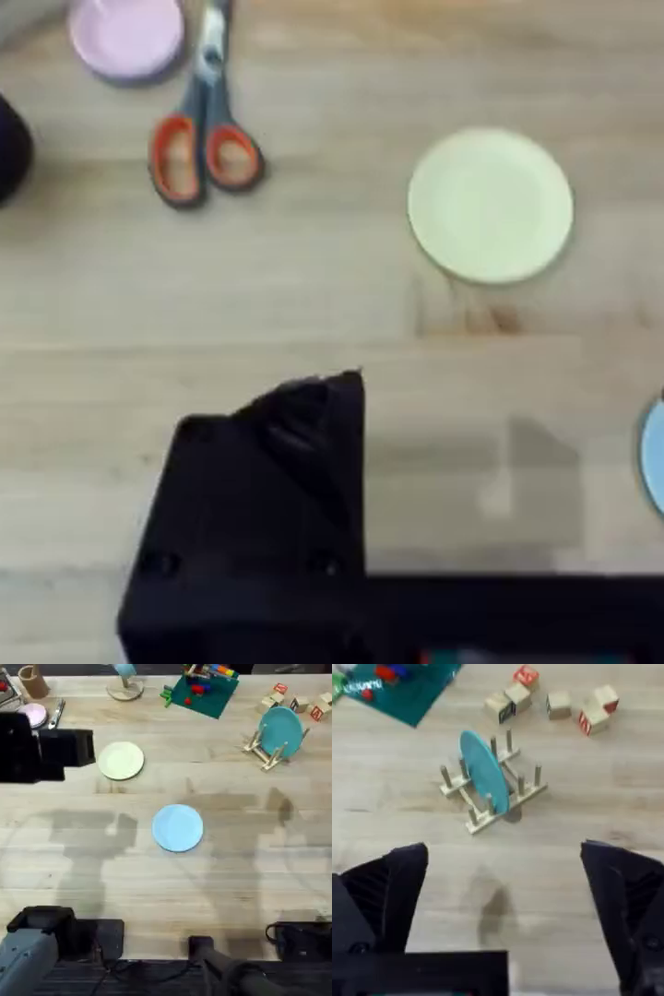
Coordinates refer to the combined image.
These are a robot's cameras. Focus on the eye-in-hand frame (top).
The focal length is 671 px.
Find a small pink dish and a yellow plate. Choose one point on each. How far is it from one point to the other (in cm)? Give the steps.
Small pink dish: at (129, 34), depth ≈ 49.1 cm
Yellow plate: at (491, 204), depth ≈ 47.5 cm
Difference in the image plane ≈ 29.0 cm
Depth difference = 49.1 - 47.5 = 1.6 cm
Straight-line distance = √(difference in the image plane² + depth difference²) = √(29.0² + 1.6²) = 29.0 cm
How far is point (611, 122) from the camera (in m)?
0.496
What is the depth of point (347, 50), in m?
0.505
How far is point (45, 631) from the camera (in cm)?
40.8
